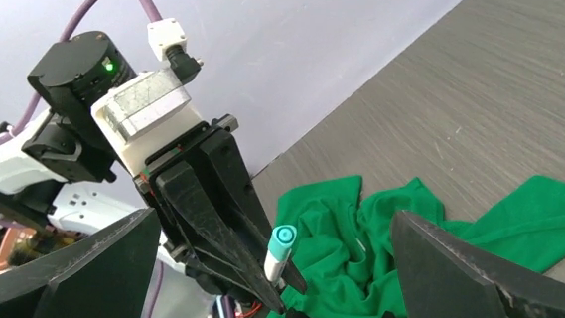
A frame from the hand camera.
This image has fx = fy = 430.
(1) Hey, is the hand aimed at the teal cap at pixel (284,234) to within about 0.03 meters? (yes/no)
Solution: No.
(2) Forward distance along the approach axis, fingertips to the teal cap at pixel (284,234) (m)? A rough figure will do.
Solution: 0.03
